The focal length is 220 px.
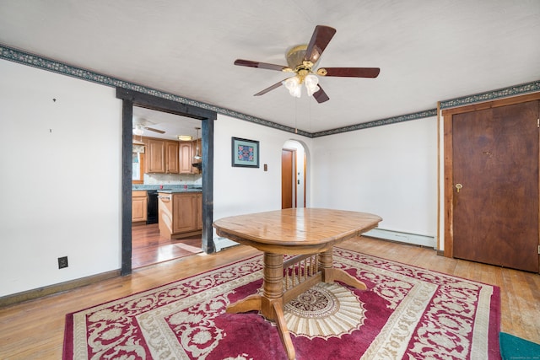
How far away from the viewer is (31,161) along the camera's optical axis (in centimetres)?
197

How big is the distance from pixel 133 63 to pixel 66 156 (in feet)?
3.72

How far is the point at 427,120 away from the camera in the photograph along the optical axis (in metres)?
3.46

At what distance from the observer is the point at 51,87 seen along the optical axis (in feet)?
6.77

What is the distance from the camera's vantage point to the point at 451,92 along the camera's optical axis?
2.79 meters

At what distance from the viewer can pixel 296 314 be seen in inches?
67.8

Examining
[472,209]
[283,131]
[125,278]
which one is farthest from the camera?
[283,131]

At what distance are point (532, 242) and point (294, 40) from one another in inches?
139

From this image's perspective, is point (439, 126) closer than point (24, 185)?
No

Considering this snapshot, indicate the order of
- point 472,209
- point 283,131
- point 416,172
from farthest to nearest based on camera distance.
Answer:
point 283,131, point 416,172, point 472,209

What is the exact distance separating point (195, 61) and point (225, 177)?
182cm

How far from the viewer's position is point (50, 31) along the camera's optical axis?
1648mm

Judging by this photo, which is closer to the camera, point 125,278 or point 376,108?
point 125,278

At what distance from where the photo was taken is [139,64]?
6.97 feet

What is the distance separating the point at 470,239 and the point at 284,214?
8.78ft

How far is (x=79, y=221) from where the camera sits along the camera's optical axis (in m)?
2.20

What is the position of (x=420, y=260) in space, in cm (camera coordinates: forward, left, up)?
(291, -203, -109)

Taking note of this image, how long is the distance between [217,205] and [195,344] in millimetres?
2116

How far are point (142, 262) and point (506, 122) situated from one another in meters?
4.98

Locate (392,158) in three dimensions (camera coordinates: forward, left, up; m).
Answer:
(3.85, -2.19, 0.38)

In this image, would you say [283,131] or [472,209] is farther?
[283,131]

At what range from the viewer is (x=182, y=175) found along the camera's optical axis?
631 centimetres

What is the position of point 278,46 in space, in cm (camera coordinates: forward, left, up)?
(180, -7, 112)
